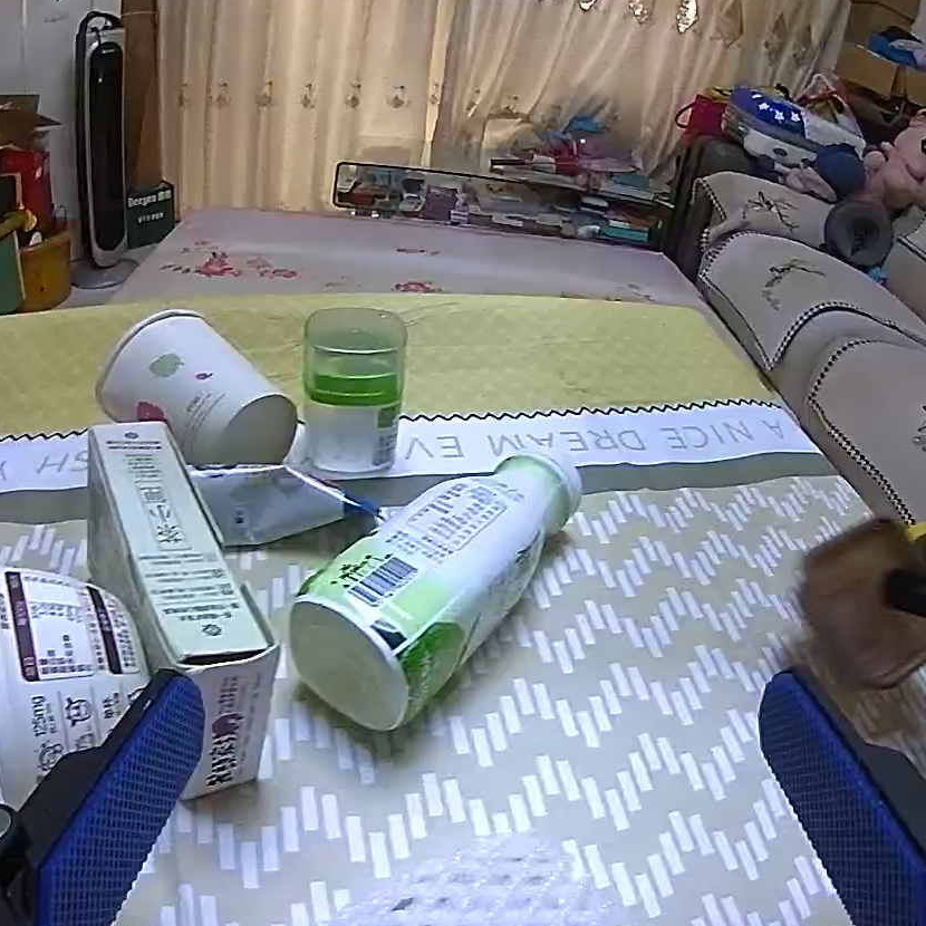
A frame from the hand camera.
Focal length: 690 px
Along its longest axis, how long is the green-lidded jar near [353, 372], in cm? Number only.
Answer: 8.4
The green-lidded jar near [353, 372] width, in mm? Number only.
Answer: 47
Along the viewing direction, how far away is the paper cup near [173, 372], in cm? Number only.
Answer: 29.8
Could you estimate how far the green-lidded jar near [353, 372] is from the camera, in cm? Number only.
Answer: 31.3
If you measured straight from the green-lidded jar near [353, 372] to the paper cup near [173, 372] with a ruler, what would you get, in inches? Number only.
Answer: 3.4
